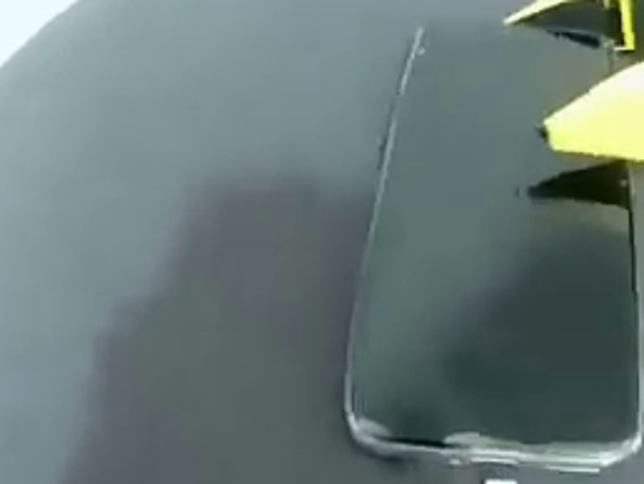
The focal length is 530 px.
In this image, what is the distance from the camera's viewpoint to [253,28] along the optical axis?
0.24m

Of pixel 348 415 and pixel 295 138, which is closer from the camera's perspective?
pixel 348 415

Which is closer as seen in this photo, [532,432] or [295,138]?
[532,432]

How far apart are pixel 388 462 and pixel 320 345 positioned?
0.04 meters

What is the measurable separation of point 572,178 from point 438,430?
0.305 feet

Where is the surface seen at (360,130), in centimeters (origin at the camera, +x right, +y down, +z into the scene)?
(1.2, -4.0, 18.9)

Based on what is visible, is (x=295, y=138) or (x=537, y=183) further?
(x=295, y=138)

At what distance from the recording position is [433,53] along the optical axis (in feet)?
0.67

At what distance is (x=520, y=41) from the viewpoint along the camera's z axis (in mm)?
202

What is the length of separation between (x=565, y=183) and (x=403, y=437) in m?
0.10

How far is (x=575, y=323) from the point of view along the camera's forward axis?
0.13 m

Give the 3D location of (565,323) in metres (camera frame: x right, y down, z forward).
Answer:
(0.066, 0.021, 0.133)

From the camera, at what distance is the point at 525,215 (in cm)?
15.5

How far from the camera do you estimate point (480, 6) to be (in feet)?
0.73

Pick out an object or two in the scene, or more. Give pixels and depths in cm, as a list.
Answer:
- phone [500, 250]: 15.0 cm
- black tabletop [131, 372]: 15.8 cm

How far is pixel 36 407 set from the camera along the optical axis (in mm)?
161

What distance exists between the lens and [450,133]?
17.9cm

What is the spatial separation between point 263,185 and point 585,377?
121 mm
